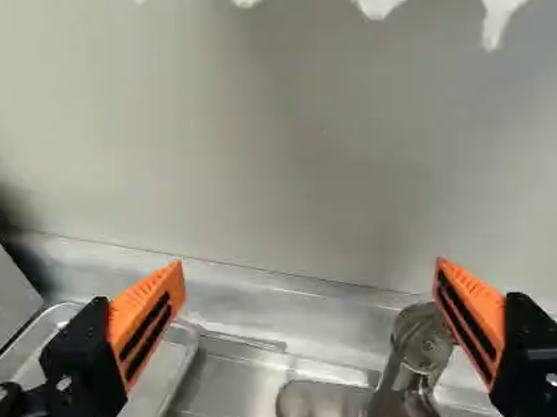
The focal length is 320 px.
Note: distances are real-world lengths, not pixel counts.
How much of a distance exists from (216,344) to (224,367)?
0.03 metres

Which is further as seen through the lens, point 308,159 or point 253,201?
point 253,201

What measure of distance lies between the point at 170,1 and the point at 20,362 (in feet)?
1.56

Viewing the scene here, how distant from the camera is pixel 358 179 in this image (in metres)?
0.30

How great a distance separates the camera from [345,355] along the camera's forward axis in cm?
42.3

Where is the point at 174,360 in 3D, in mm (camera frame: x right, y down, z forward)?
(-134, 197, 430)

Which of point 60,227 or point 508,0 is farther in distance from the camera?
point 60,227

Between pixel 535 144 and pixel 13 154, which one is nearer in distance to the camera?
pixel 535 144

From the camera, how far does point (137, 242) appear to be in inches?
17.84

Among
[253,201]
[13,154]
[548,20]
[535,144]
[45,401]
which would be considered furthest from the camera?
[13,154]

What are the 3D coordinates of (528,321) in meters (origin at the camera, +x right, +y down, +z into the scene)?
(0.095, 0.043, 0.113)

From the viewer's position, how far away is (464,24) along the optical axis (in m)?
0.20

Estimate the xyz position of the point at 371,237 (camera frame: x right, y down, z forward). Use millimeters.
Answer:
(103, 32, 343)

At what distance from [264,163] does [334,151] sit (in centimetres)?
7.3

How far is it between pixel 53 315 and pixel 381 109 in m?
0.51

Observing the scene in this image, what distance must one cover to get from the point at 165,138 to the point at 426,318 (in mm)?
293

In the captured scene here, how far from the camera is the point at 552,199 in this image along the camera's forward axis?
0.26 m

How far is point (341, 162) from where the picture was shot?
0.29m

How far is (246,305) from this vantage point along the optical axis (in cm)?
43.4

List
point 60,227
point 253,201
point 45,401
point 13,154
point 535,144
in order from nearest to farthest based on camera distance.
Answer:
point 45,401
point 535,144
point 253,201
point 13,154
point 60,227

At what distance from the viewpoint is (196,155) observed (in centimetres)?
33.5

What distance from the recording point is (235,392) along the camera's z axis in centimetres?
40.3

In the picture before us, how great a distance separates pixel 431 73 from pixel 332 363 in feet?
1.20
